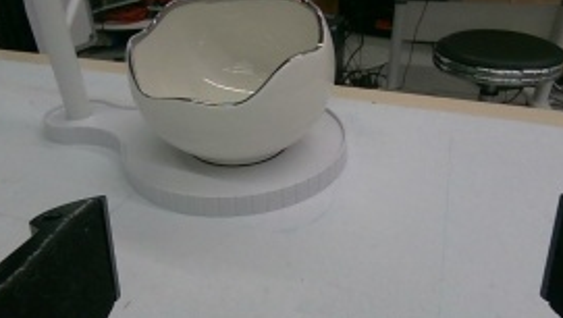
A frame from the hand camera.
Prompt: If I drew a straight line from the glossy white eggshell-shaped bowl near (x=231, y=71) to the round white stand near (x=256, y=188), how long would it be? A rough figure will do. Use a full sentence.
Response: In the real scene, the glossy white eggshell-shaped bowl near (x=231, y=71) and the round white stand near (x=256, y=188) are separated by 10 centimetres, point to point.

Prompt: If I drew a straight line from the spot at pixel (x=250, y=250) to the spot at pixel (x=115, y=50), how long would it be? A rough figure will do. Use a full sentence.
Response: In the real scene, the spot at pixel (x=250, y=250) and the spot at pixel (x=115, y=50) are separated by 255 centimetres, point to point.

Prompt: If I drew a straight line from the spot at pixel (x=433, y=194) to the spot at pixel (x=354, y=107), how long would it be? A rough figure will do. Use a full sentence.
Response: In the real scene, the spot at pixel (x=433, y=194) and the spot at pixel (x=354, y=107) are separated by 14 centimetres, point to point.

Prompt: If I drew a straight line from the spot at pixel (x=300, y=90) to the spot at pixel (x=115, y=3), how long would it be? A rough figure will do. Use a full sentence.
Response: In the real scene, the spot at pixel (x=300, y=90) and the spot at pixel (x=115, y=3) are separated by 280 centimetres, point to point.

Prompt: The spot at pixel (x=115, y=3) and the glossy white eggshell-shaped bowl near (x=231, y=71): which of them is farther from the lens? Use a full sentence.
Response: Between the spot at pixel (x=115, y=3) and the glossy white eggshell-shaped bowl near (x=231, y=71), the one lying at greater depth is the spot at pixel (x=115, y=3).

